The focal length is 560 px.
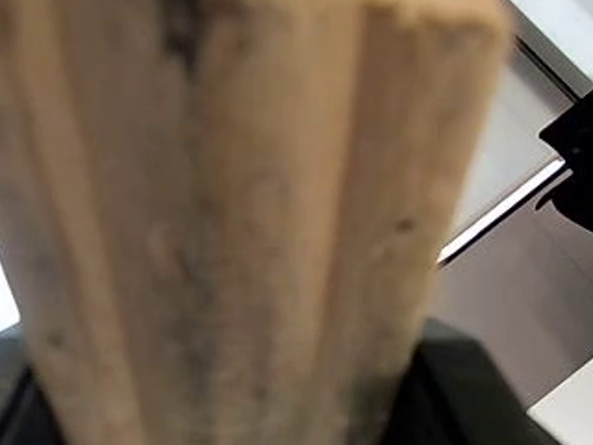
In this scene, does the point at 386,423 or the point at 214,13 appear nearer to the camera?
the point at 214,13

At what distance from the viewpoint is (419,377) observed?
68 millimetres

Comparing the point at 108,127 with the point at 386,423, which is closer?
the point at 108,127

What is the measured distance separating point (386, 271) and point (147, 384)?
0.030 m

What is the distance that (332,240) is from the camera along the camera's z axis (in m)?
0.060

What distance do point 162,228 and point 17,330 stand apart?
2.8 cm

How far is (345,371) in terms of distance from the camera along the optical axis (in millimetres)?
66

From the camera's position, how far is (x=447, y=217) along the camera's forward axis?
0.210 ft

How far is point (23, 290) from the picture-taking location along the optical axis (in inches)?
2.26

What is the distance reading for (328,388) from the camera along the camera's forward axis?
0.066 meters

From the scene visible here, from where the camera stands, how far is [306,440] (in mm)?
69

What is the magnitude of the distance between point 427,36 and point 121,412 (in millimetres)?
51

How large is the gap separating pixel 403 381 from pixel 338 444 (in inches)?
0.46

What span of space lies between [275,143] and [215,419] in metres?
0.033

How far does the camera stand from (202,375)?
0.200ft

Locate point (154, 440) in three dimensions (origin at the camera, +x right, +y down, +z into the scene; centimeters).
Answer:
(-1.7, 2.7, 6.5)

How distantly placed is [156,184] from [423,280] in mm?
32

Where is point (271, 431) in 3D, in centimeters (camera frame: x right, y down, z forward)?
(-0.3, 2.5, 6.7)

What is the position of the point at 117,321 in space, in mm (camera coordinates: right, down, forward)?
(-19, 11, 58)

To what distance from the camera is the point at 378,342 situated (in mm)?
66
